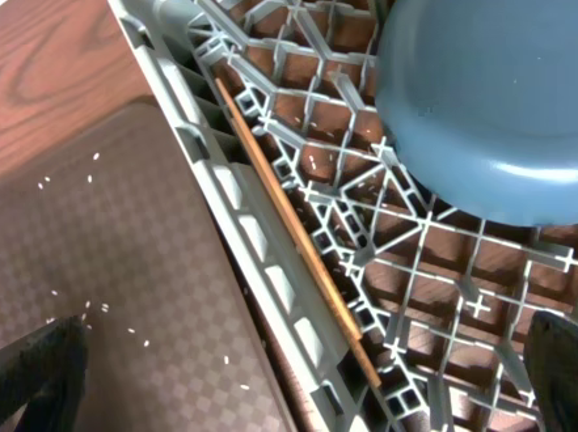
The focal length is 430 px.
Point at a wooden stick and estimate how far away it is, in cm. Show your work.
Location: (277, 194)
Edges: (216, 79), (379, 385)
Size in pixels = √((379 - 216)² + (385 - 79)²) = 347 px
True size ≈ 27.5 cm
Depth = focal length × true size / size in pixels = 430 × 27.5 / 347 = 34.1 cm
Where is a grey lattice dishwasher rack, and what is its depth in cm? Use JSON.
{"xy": [253, 21], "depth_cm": 37.1}
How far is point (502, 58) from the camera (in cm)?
22.9
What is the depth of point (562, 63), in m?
0.219
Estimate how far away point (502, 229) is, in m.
0.309
